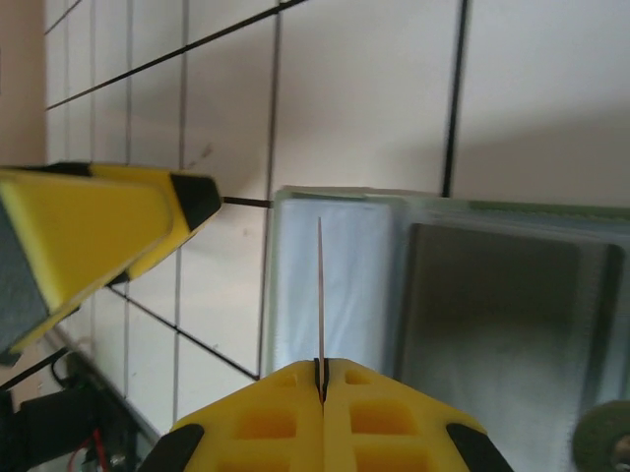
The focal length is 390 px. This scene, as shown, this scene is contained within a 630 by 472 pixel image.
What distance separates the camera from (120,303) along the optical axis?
0.368 meters

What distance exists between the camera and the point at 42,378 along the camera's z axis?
2.043ft

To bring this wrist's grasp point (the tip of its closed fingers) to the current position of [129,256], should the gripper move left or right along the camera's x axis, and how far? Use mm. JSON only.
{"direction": "left", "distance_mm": 55}

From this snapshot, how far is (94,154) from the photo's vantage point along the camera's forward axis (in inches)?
15.91

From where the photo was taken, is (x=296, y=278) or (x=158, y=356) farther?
(x=158, y=356)

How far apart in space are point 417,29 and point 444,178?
0.188 feet

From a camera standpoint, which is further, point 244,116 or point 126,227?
point 244,116

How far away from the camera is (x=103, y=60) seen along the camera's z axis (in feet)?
1.236

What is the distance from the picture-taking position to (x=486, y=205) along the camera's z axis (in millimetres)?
128

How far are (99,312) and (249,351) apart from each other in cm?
27.0

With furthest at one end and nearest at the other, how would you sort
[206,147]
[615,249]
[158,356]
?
[158,356]
[206,147]
[615,249]

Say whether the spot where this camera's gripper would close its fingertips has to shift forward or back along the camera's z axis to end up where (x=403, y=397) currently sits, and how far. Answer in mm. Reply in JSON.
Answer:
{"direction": "back", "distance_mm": 22}

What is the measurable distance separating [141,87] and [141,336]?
21.1 centimetres

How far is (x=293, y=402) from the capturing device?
0.233 feet

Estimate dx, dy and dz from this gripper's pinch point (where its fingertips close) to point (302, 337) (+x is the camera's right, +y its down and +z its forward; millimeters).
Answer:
(-8, 14, 98)

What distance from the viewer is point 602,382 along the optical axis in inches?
4.18

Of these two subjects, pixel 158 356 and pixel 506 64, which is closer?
pixel 506 64

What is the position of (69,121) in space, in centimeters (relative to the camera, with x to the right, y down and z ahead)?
(-29.7, -14.4, 46.6)

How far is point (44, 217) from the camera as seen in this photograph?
0.320 feet

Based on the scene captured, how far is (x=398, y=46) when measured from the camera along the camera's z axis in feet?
0.492

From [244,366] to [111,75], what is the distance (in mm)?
306

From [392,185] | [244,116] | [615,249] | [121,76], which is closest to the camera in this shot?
[615,249]

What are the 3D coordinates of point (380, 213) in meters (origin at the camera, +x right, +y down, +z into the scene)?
(0.026, -0.011, 0.157)

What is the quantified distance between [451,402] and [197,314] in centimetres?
18.3

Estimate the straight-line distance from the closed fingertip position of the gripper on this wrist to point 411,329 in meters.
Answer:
0.064

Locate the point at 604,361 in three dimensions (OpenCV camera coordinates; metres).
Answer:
(0.080, 0.033, 0.106)

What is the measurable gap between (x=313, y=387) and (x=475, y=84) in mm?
112
